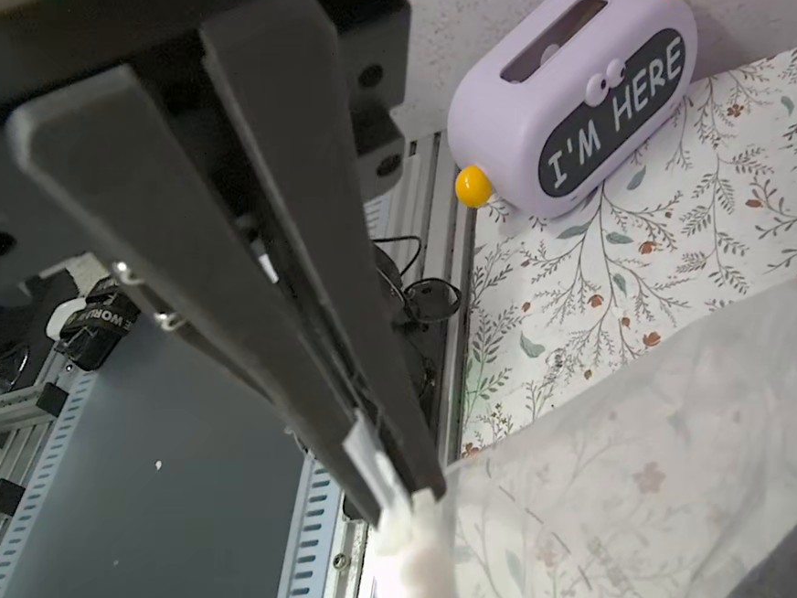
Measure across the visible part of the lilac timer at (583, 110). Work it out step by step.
Actual span ≈ 13.5 cm
Edges: (508, 34), (627, 155)
Span in the image = sqrt((627 - 508)^2 + (155 - 34)^2) = 170 px
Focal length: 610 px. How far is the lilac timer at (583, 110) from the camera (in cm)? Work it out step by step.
Depth = focal length * actual span / span in the image = 610 * 13.5 / 170 = 48.4 cm
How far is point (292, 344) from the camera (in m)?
0.102
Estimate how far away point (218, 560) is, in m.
0.499
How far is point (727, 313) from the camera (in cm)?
42.1
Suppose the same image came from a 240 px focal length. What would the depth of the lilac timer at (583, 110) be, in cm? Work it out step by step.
Depth = focal length * actual span / span in the image = 240 * 13.5 / 170 = 19.1 cm
